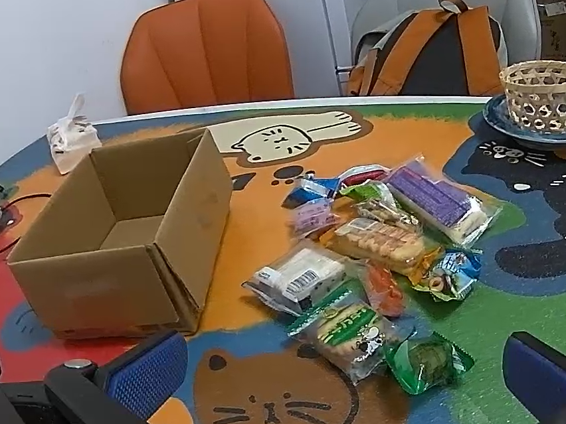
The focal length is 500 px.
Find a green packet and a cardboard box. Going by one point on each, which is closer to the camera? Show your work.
Green packet: pixel (425, 362), depth: about 30.0 cm
Cardboard box: pixel (119, 254), depth: about 34.3 cm
Compare the depths: 30.0 < 34.3
Closer: green packet
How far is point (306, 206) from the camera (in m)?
0.49
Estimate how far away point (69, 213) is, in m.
0.47
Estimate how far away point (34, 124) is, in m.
0.99
